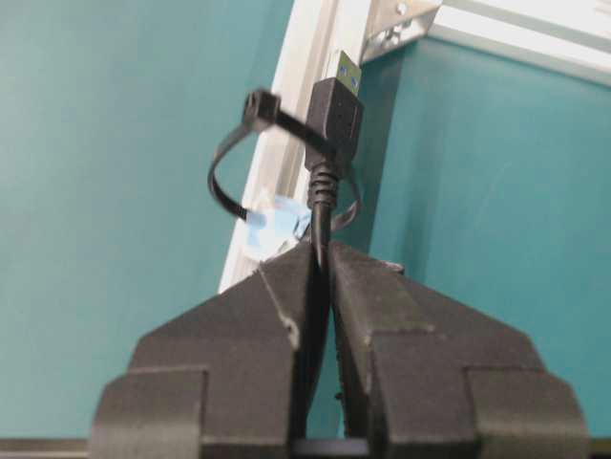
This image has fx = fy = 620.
Say the depth of the point at column 269, row 236. (in meters) Number only.
=> 0.195
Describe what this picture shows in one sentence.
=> A dark gripper holds a black USB cable with a zip tie looped around it, in front of a pale metal frame and a teal surface.
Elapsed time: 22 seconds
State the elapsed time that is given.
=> The elapsed time is 22 seconds.
Estimate, in the real 3D scene, the distance from the plug at column 336, row 100 to the point at column 600, row 44. (in meters) Number only.
=> 0.163
What depth would a depth sensor at the camera report for the plug at column 336, row 100? (in meters) Number only.
=> 0.158
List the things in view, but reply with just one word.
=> Cable
Which of the two, the point at column 254, row 212 or the point at column 360, row 282, is further from the camera?
=> point at column 254, row 212
